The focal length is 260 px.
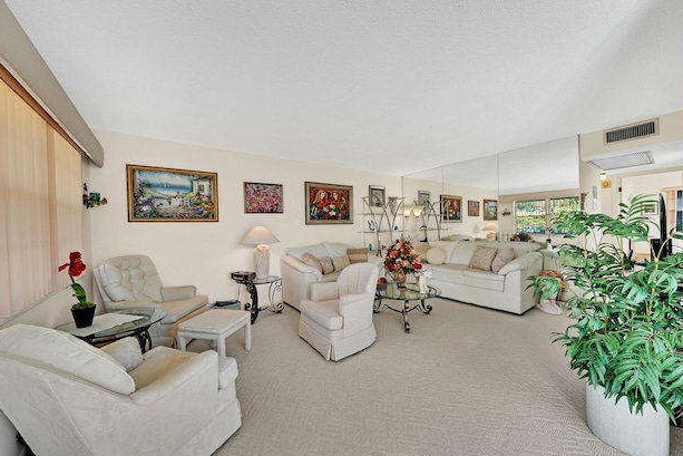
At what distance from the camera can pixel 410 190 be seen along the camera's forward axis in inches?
247

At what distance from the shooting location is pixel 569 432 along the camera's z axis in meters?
1.64

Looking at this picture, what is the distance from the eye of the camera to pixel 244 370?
2.42m

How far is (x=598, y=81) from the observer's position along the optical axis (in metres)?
2.18

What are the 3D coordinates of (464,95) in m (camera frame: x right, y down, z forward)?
(1.13, -1.22, 2.39)

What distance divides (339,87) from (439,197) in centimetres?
410

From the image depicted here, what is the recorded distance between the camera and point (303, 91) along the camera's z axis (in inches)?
89.7

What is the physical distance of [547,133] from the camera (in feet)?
11.5

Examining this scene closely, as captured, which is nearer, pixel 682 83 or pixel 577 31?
pixel 577 31

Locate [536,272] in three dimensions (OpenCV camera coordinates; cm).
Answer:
(306, 70, 408)

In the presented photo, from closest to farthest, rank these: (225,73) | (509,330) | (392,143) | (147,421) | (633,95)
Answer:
(147,421)
(225,73)
(633,95)
(509,330)
(392,143)

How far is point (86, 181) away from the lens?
120 inches

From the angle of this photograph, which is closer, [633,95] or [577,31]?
[577,31]

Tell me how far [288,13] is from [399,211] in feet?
17.0

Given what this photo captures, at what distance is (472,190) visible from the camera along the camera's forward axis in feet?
16.8

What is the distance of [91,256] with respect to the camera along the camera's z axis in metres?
3.07

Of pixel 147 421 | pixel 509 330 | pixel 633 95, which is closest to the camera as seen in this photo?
pixel 147 421

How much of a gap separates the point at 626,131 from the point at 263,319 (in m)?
5.26

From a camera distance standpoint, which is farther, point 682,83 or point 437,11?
point 682,83

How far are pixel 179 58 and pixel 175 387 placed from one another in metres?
2.06

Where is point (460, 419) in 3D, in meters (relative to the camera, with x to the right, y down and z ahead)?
(0.82, 1.31, 1.78)

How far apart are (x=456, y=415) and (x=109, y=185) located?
13.9 feet

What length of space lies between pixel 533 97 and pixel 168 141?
4254 mm
